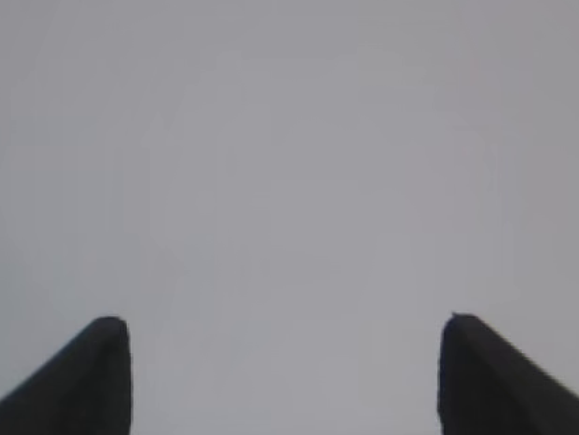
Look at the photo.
Input: Give me the depth of the spot at pixel x=33, y=363. Use m.
Output: 0.548 m
Input: For this photo, is the spot at pixel x=388, y=360 or the spot at pixel x=466, y=402 closer to the camera?
Output: The spot at pixel x=466, y=402
Input: From the camera, how far is the spot at pixel x=38, y=344? Use m.
Output: 0.539 m
Input: What's the camera's distance to the spot at pixel x=98, y=202? Use m.
Output: 0.495 m
Input: From where this photo was taken, how far away is the spot at pixel x=177, y=182? Use m.
Output: 0.494 m
Input: what is distance between the spot at pixel x=98, y=202 and the spot at pixel x=466, y=402
Use m.
Output: 0.427 m
Input: Tell me the distance between the spot at pixel x=388, y=360 and the spot at pixel x=38, y=344. Use m.
Output: 0.287 m
Input: Let me know the depth of the spot at pixel x=564, y=254. Use m.
Output: 0.546 m
